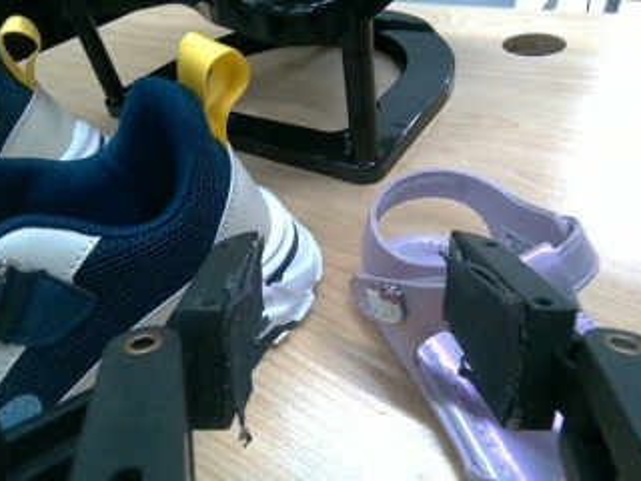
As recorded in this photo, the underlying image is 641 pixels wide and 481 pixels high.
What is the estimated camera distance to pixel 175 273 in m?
0.14

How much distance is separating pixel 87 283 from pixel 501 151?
240mm

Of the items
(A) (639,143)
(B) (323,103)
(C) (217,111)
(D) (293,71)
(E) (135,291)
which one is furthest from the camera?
(D) (293,71)

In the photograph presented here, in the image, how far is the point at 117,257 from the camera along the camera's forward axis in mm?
128

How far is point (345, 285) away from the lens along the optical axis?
0.21 metres

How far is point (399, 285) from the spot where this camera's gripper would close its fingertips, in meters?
0.03

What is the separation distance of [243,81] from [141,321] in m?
0.09

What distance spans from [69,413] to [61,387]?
85mm

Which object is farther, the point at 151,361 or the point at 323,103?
the point at 323,103

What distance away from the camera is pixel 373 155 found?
255 mm

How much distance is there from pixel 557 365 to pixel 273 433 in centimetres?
11.9

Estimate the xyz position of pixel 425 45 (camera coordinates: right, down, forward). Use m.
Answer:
(0.088, -0.164, 0.364)

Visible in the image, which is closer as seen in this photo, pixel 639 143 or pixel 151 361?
pixel 151 361

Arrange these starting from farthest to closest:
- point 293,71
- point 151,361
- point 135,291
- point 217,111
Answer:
point 293,71
point 217,111
point 135,291
point 151,361

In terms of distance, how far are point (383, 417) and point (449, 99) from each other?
0.804 feet

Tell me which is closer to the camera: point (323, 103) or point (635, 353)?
point (635, 353)

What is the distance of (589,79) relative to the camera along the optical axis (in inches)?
12.45

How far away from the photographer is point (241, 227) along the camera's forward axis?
16.3 cm

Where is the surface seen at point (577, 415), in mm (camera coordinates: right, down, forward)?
(40, 27, 68)

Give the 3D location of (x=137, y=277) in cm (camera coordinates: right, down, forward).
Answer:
(-5.6, 1.1, 13.3)

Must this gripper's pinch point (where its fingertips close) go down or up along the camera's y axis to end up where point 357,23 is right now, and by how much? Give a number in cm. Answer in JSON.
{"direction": "up", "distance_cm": 10.7}

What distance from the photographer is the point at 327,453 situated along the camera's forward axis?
155mm

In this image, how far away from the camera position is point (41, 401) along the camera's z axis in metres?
0.13

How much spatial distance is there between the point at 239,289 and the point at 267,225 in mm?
96

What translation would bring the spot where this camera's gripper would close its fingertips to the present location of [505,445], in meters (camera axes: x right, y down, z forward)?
(0.045, 0.052, 0.011)

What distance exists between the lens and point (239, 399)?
0.08 meters

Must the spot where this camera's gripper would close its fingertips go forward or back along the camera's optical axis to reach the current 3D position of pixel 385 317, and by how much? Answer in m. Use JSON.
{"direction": "forward", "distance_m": 0.036}
